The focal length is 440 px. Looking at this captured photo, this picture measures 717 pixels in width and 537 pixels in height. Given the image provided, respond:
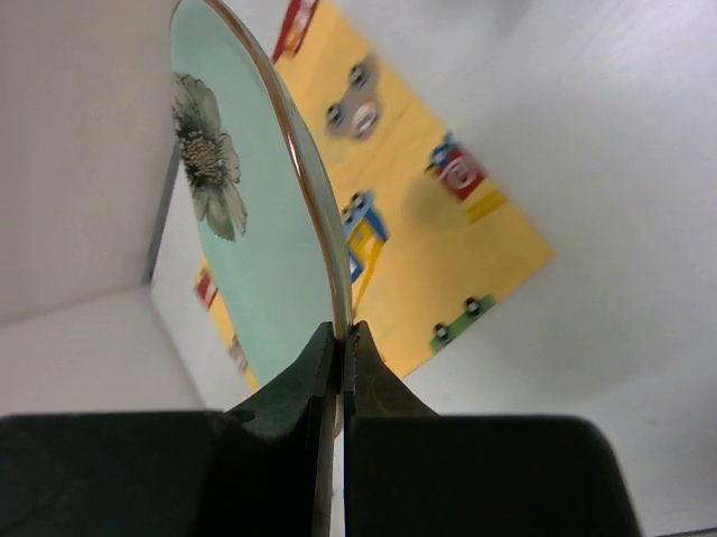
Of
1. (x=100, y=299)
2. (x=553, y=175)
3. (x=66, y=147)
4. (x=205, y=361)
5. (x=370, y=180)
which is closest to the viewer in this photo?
(x=553, y=175)

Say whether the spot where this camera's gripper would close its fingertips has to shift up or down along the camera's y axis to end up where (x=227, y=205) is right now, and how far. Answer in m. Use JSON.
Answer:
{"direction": "up", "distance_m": 0.054}

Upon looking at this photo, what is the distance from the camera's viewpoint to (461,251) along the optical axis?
0.380 meters

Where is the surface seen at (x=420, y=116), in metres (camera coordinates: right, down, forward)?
(0.051, -0.131, 0.374)

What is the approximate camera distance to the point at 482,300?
377 mm

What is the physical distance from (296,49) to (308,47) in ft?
0.066

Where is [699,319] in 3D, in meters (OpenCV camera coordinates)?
(0.208, 0.029, 0.269)

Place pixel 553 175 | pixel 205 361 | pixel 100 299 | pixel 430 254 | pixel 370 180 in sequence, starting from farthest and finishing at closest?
1. pixel 100 299
2. pixel 205 361
3. pixel 370 180
4. pixel 430 254
5. pixel 553 175

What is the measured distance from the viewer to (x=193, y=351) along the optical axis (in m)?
0.914

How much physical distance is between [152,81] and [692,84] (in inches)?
24.79

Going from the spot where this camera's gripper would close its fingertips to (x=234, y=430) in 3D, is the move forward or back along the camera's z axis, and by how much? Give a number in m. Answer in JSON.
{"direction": "back", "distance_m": 0.113}

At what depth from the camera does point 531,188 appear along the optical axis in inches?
12.71

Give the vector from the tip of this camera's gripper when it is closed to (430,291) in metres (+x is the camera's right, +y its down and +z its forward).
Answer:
(0.071, -0.001, 0.266)

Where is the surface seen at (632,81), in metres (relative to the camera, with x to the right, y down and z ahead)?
(0.163, -0.115, 0.263)

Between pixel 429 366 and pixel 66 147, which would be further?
pixel 66 147

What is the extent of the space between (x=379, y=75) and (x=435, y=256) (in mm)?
170

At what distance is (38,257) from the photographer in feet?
2.574

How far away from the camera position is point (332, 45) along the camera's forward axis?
425mm

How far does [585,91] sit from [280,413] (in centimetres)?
29.6

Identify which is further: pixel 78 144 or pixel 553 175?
pixel 78 144

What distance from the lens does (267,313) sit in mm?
236

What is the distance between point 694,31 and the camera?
238mm

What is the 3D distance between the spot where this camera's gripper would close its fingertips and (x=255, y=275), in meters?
0.101

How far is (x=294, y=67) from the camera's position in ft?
1.548

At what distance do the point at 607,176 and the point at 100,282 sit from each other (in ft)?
3.233

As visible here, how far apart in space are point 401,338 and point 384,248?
9.5 cm

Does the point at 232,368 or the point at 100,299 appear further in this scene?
the point at 100,299
